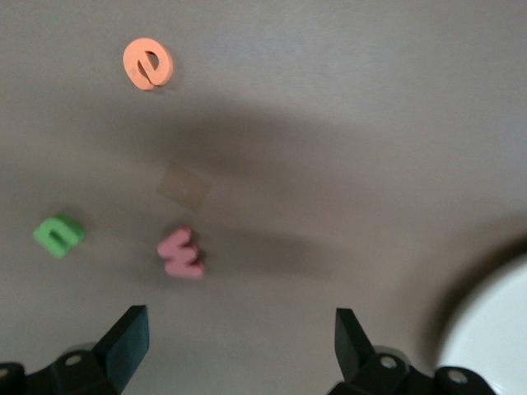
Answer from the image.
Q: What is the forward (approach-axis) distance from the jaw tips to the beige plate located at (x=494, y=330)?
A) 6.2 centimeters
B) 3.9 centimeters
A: A
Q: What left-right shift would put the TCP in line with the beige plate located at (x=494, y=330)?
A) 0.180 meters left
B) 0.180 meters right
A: B
